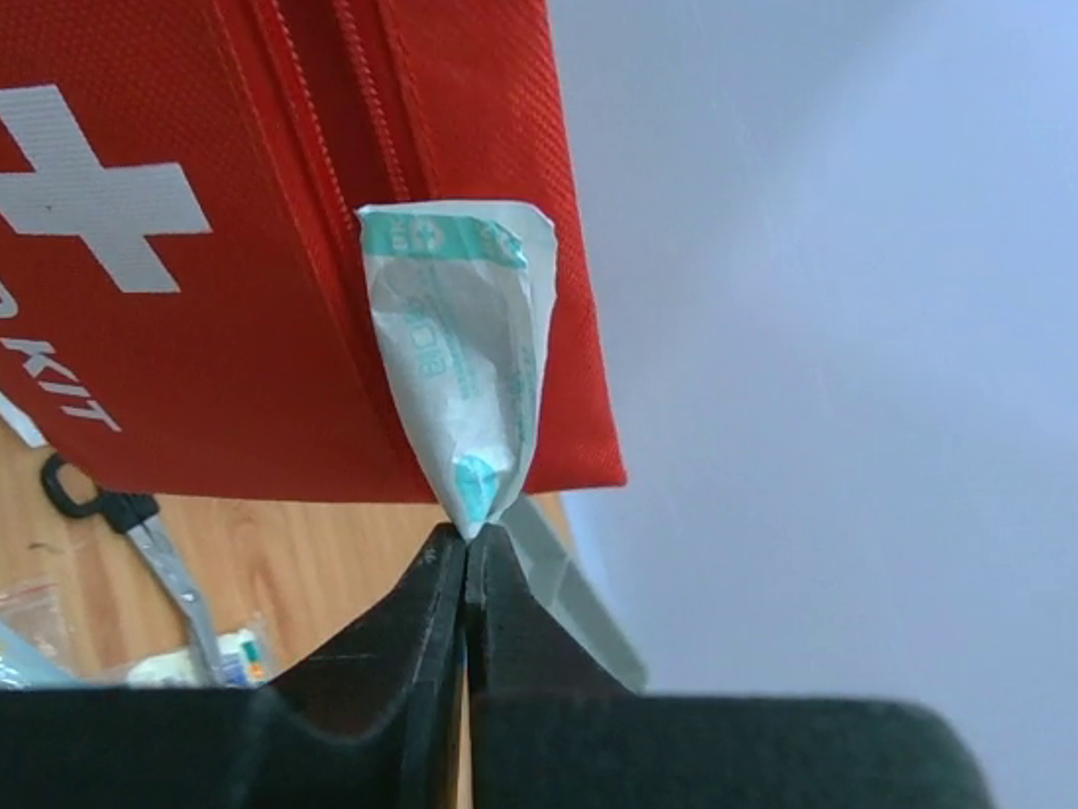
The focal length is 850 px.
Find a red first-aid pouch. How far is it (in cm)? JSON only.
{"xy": [93, 144], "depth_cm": 12.0}
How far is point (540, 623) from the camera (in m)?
0.095
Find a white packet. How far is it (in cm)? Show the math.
Position in the image: (458, 256)
Opposite edges: (453, 200), (491, 520)
Size in the image = √((491 − 453)² + (520 − 200)²) = 322 px
True size ≈ 5.0 cm
Depth = focal length × true size ÷ size in the image = 850 × 5.0 ÷ 322 = 13.2 cm
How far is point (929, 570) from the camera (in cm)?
62.6
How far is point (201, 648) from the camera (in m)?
0.407
